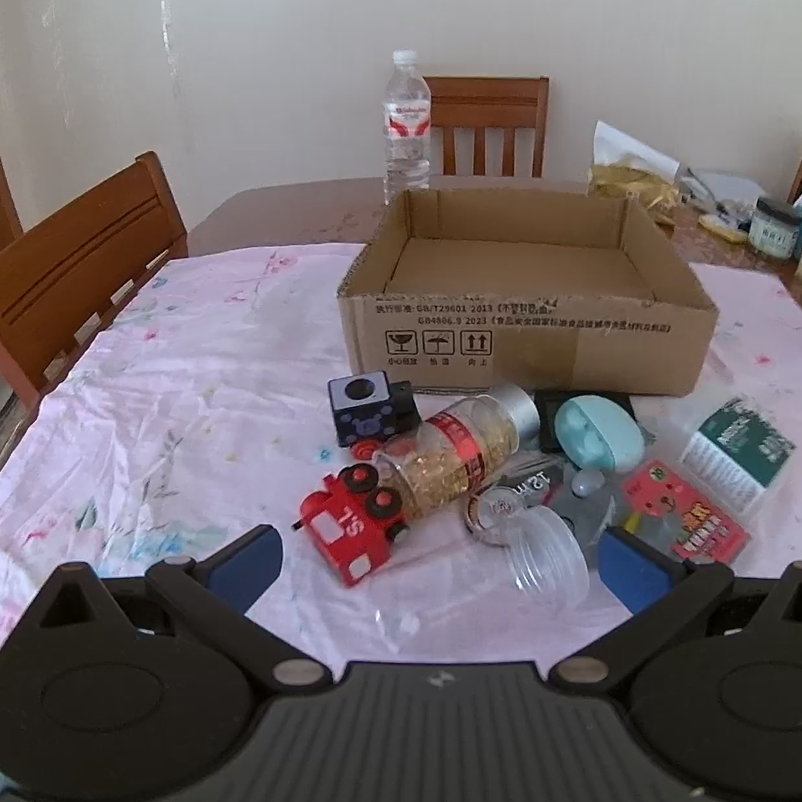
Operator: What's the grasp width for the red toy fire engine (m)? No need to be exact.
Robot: About 0.05 m.
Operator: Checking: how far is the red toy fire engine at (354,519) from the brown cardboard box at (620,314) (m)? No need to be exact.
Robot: About 0.20 m.
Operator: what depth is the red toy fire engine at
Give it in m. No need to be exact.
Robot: About 0.23 m.
